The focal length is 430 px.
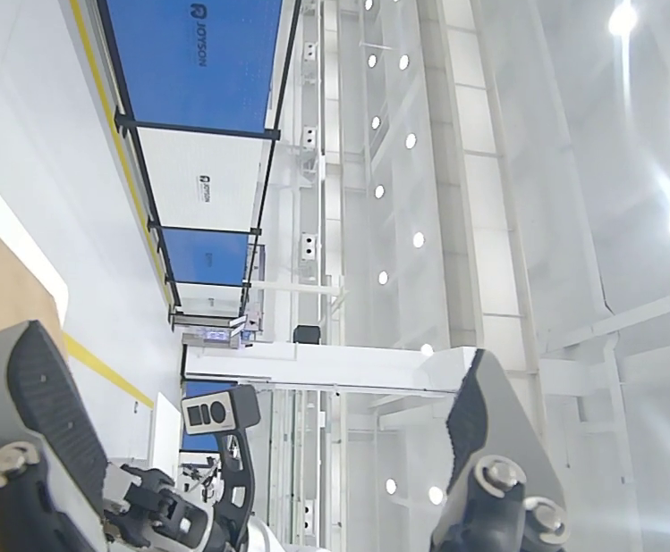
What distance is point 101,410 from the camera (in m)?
2.77

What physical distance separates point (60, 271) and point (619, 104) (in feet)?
22.09

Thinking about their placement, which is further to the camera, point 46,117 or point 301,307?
point 301,307

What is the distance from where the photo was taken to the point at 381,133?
355.82 inches

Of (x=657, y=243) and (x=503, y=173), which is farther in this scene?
(x=503, y=173)

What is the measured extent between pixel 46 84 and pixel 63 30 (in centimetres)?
34.7

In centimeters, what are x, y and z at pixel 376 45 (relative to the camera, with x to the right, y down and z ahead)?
(75.7, -448.7, 908.1)

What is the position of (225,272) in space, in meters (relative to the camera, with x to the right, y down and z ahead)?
(-1.282, -0.045, 5.018)

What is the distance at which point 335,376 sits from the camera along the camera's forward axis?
6746 millimetres

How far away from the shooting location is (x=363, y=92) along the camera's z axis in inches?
355.96

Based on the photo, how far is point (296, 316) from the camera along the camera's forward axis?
7941 mm

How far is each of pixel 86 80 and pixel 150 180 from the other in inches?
48.38

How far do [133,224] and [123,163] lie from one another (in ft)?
1.97

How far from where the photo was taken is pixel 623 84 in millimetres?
5999

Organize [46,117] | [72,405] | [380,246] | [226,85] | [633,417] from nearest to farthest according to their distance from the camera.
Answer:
[72,405] → [46,117] → [226,85] → [633,417] → [380,246]

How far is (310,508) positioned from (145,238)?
5.80 metres

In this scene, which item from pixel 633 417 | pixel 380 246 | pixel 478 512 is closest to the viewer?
pixel 478 512

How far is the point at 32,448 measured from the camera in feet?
0.22

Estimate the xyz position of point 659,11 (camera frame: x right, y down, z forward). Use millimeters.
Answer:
(3704, -3035, 5480)

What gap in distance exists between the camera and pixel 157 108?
2.85 m

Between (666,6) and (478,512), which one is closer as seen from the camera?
(478,512)

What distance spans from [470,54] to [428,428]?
20.889 feet

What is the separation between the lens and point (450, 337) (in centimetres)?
751.9
